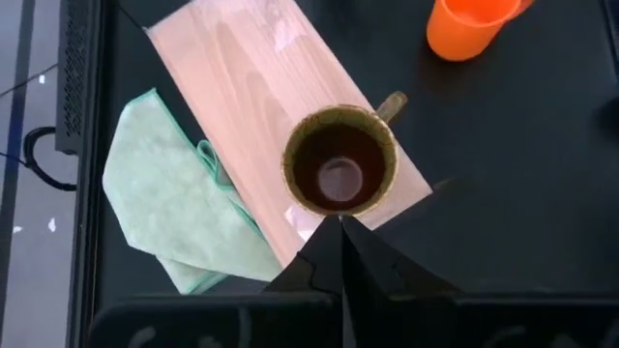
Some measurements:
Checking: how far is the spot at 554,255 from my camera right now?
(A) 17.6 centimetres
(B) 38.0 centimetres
B

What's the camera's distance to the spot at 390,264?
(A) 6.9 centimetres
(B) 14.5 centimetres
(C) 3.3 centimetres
A

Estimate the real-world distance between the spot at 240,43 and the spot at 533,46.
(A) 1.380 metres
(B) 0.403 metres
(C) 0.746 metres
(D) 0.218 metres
B

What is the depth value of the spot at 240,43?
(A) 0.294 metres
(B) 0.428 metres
B

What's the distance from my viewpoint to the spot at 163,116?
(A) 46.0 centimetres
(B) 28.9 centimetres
A

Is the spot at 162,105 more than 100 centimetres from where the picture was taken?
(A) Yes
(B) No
B

